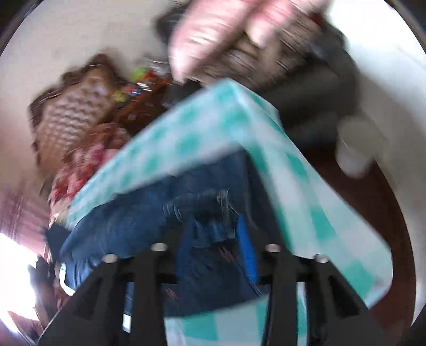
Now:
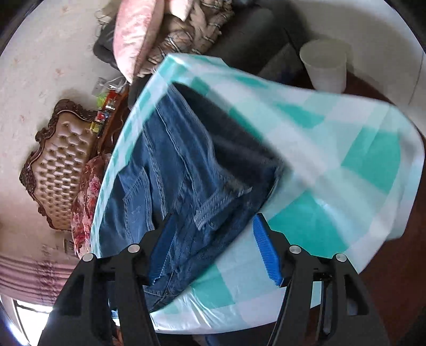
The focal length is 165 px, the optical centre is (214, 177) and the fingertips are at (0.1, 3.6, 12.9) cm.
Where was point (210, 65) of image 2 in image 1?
[269, 123]
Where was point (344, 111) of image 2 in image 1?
[354, 238]
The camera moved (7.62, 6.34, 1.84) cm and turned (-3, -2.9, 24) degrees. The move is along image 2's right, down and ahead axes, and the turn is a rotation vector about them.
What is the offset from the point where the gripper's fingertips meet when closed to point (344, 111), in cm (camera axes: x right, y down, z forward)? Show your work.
In image 1: (354, 238)
Lens distortion: too large to triangulate
Depth ≈ 13.5 cm
Right of the camera ≈ 15.1 cm
Down from the camera ≈ -7.5 cm
From the fingertips = (right, down, depth) - fingertips = (15.1, -7.5, 13.5) - (0.1, 3.6, 12.9) = (15.0, -11.1, 0.6) cm
Is that point where the fingertips would close? no
